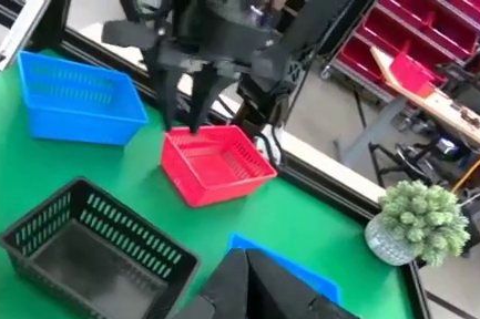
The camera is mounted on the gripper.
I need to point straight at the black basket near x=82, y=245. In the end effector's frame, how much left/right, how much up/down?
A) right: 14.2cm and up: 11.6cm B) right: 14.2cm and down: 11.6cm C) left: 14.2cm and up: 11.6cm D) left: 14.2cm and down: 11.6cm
D
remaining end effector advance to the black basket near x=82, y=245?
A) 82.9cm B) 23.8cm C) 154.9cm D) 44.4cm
B
